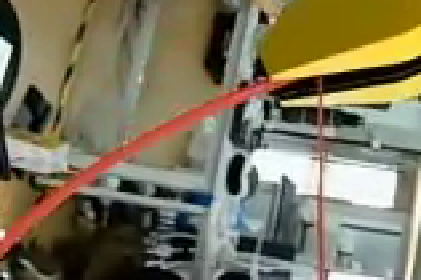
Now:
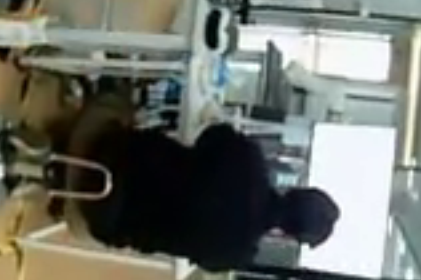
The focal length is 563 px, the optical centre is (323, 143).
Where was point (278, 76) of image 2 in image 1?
[289, 210]
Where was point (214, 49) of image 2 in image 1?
[235, 194]
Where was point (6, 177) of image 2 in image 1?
out of view
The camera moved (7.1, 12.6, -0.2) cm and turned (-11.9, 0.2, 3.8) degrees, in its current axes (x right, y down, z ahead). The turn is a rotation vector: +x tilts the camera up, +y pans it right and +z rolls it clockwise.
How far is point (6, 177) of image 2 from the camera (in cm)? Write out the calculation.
In image 1: out of view, so can't triangulate
Depth ≈ 187.2 cm
